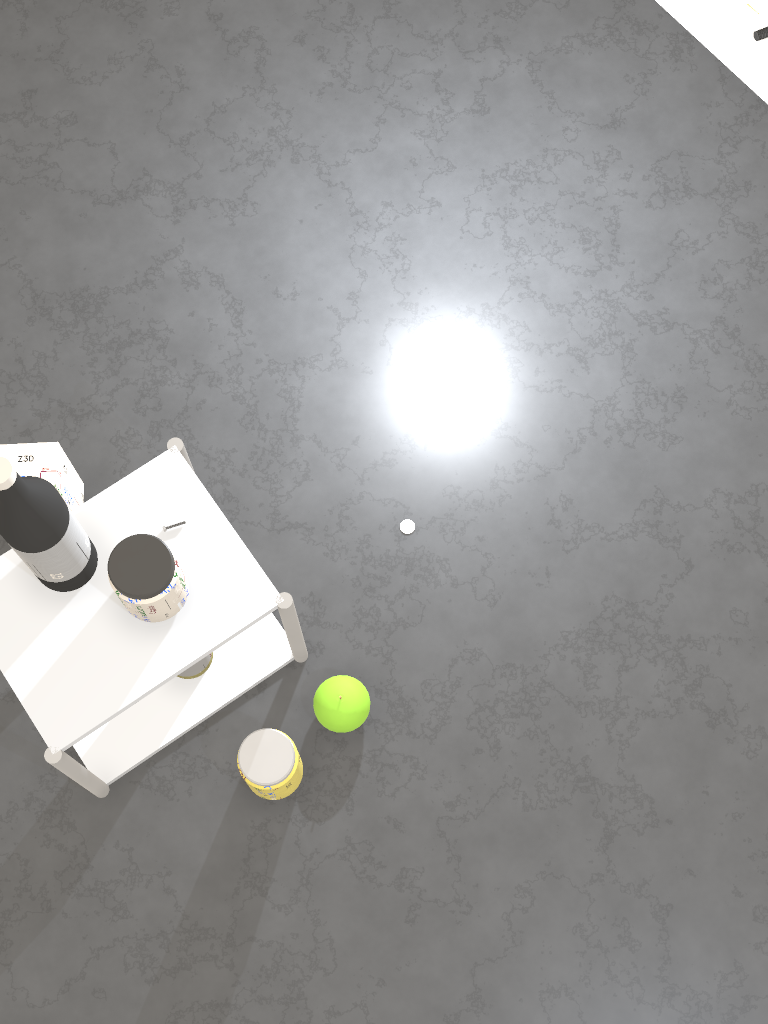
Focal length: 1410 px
Please report the distance between the lens and point (124, 758).
Answer: The camera is 6.1 feet from point (124, 758).
Estimate the camera's range to the bottle at (44, 531).
Answer: About 4.9 feet from the camera.
How far does the jar at (270, 764) sit from the bottle at (44, 531)?
Answer: ~1.5 feet
What's the straight distance from point (111, 747) over to point (217, 652)?
Answer: Estimated: 0.6 feet.
is the jar at (270, 764) further away than 13 feet from cam
Answer: No
distance camera point (217, 652)
Answer: About 6.3 feet from the camera.
What distance separates point (254, 666) from the camera?
Answer: Estimated at 6.3 feet.
